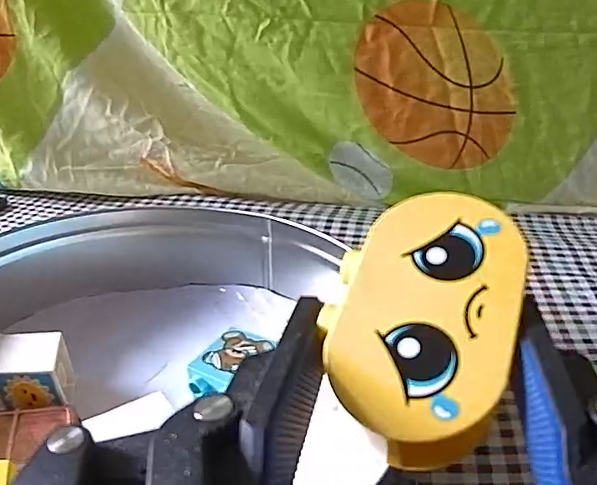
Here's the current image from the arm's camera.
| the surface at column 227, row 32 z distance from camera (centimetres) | 43.7 |
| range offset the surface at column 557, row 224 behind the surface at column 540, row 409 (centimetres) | 38.5 |
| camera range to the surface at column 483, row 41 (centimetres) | 40.7 |
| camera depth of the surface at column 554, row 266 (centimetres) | 38.6 |
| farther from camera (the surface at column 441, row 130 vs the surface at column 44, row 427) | surface at column 441, row 130 |
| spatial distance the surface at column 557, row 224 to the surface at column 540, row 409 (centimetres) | 44.5 |
